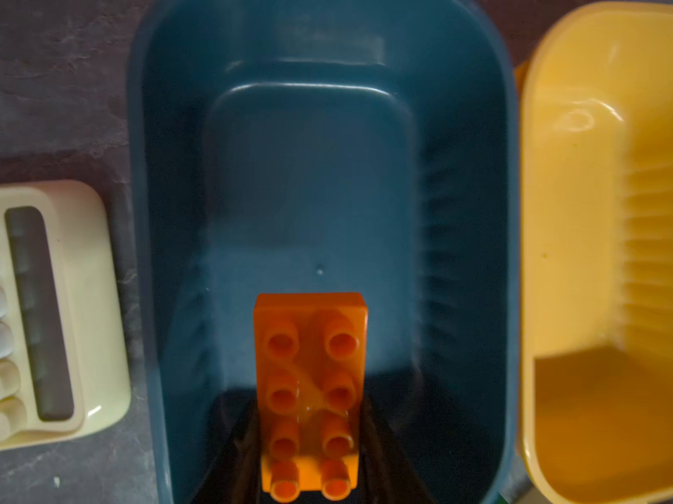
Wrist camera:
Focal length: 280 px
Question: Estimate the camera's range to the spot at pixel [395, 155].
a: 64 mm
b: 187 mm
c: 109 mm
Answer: b

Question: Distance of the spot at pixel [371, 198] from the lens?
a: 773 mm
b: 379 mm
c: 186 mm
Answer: c

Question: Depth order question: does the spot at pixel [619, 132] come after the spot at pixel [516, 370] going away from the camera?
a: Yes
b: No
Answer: a

